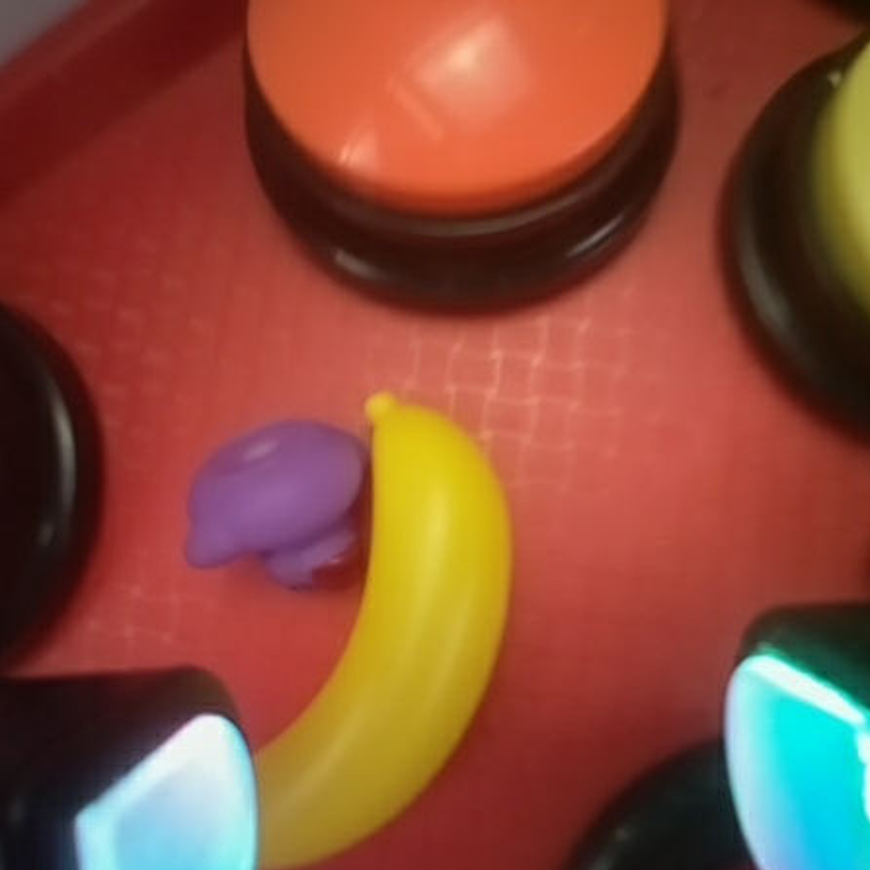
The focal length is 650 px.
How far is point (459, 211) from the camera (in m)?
0.10
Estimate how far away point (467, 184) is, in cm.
10.0
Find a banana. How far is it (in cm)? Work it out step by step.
Pixel: (404, 615)
Opposite edges: (330, 854), (463, 430)
Size in pixels = sqrt((463 - 330)^2 + (854 - 430)^2) = 444 px
Physical size: about 7.6 cm
Distance = focal length * physical size / size in pixels = 650 * 7.6 / 444 = 11.1 cm
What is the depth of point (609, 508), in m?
0.12
